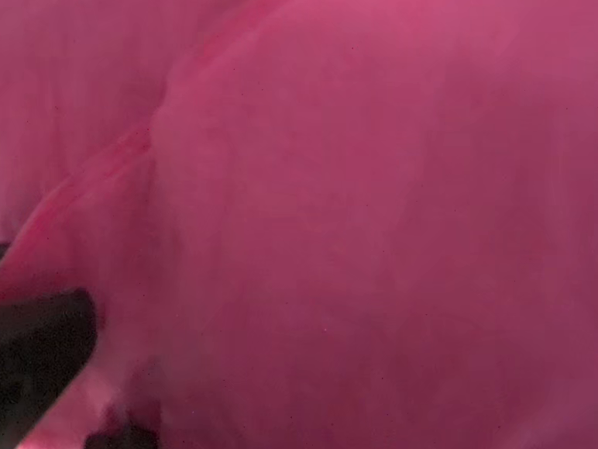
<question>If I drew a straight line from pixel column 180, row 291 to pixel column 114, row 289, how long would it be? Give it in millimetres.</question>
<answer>13 mm</answer>
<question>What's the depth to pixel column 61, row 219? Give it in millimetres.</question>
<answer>79 mm</answer>
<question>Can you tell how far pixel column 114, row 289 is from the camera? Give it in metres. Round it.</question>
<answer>0.08 m</answer>
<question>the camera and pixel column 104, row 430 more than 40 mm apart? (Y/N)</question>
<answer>Y</answer>
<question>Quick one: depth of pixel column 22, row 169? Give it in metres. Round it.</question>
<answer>0.08 m</answer>
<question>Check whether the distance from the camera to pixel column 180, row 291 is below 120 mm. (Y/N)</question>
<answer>Y</answer>
